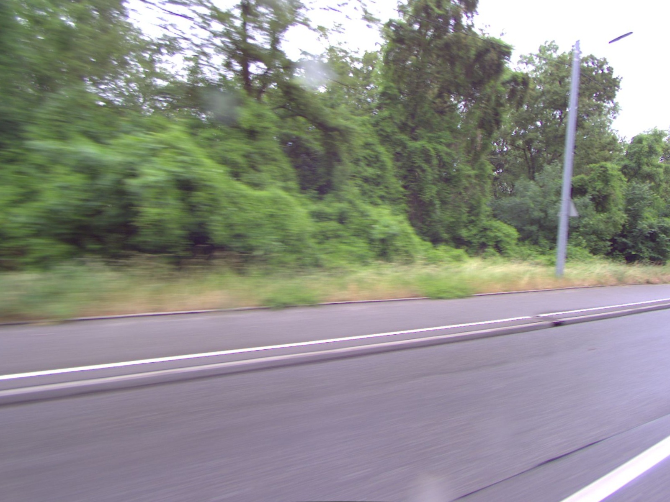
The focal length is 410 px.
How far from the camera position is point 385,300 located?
9450mm

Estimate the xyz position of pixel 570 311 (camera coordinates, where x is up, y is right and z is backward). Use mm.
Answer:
(-1365, 5477, -9456)

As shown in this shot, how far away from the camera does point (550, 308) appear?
9.58m

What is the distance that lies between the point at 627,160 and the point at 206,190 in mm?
38068

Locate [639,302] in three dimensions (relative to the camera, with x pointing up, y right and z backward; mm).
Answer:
(-1438, 8815, -11721)

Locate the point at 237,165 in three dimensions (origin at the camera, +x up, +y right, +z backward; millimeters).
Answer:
(2565, -3048, -12956)

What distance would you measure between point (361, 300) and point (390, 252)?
4262 millimetres

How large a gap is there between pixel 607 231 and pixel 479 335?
75.0 ft

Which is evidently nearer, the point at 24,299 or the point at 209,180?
the point at 24,299

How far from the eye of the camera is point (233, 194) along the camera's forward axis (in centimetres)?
1040

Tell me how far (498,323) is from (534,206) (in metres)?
20.2

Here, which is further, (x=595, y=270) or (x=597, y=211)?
(x=597, y=211)

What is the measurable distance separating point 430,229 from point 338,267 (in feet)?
36.7

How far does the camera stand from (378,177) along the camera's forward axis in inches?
785

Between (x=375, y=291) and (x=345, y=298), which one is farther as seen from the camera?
(x=375, y=291)

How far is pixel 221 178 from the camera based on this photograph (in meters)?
10.1

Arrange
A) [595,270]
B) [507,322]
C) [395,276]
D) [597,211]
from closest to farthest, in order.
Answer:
[507,322]
[395,276]
[595,270]
[597,211]

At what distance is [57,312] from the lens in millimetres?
6443

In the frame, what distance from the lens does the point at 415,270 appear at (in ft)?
39.3

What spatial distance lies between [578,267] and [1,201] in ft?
63.0

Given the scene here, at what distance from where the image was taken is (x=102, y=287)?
802 centimetres

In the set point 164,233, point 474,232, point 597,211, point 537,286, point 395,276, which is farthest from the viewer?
point 597,211

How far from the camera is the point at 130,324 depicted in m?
6.39
